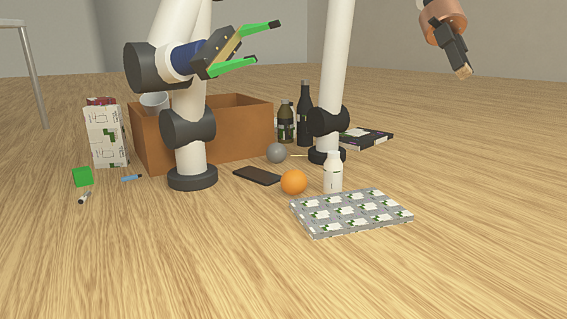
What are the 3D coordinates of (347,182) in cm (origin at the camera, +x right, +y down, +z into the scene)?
(16.8, 6.1, 90.2)

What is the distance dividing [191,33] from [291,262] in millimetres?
497

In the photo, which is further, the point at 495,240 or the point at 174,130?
the point at 174,130

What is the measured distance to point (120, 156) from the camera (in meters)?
1.035

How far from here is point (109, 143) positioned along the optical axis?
101.9cm

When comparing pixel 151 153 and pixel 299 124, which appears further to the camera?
pixel 299 124

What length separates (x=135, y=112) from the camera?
985mm

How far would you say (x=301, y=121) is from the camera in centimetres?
118.7

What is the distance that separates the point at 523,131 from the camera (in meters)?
1.356

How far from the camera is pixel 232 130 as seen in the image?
3.440ft

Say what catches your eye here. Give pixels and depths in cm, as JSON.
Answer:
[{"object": "cup", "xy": [154, 100], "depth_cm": 109.6}, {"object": "cube", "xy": [82, 176], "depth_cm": 90.2}, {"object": "box", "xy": [107, 136], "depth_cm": 101.1}]

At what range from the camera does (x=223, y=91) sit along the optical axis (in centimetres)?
265.8

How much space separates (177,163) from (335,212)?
0.430 m

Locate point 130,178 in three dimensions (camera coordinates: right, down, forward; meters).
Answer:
(-0.421, 0.051, 0.942)

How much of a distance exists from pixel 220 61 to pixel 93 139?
2.037 feet

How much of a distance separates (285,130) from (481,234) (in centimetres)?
73.9

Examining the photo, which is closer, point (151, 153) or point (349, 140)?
point (151, 153)

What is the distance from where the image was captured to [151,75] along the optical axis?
2.189 feet
